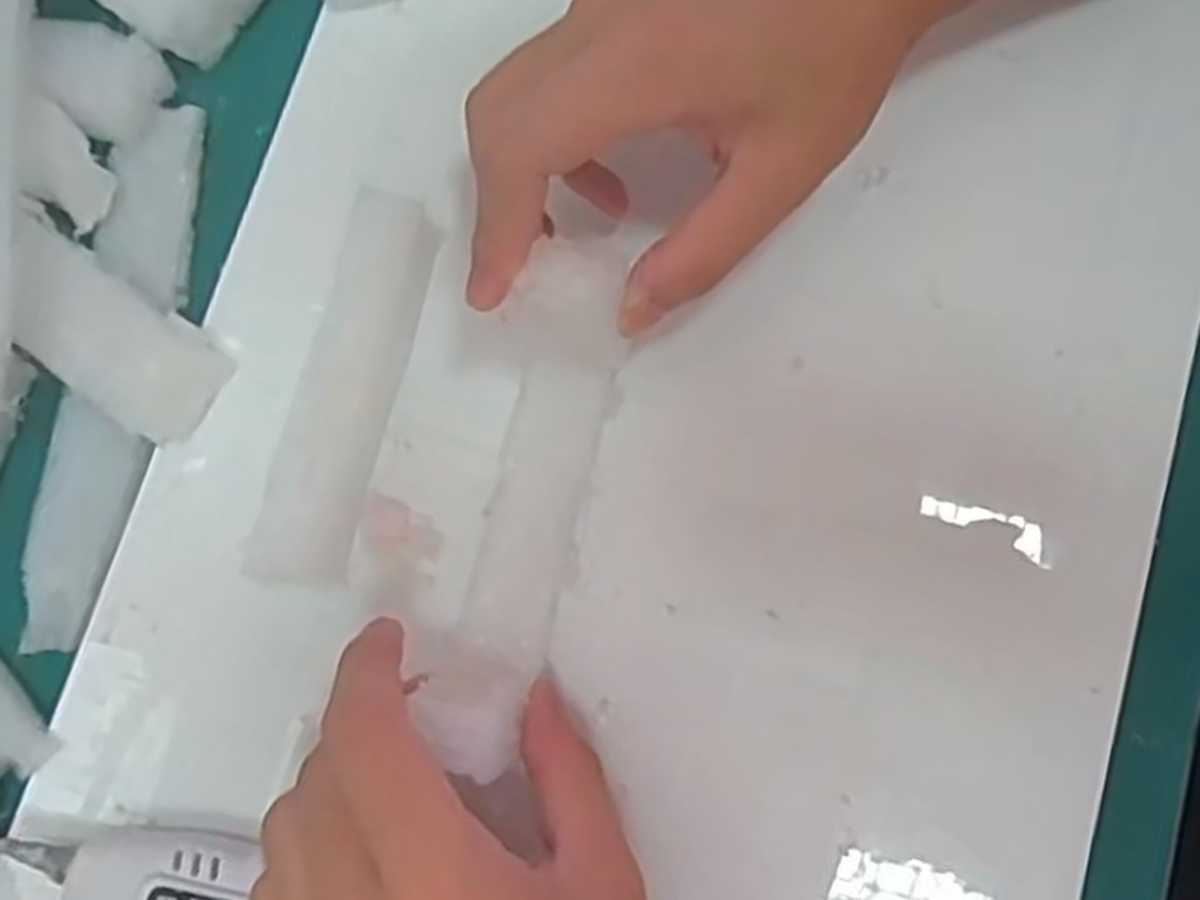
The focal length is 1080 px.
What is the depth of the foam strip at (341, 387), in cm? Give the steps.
Opposite edges: (402, 198), (288, 584)
Real size ≈ 12.0 cm
Size in pixels = √((402 − 288)² + (584 − 198)²) = 402 px
Distance = focal length × real size / size in pixels = 1080 × 12.0 / 402 = 32.2 cm
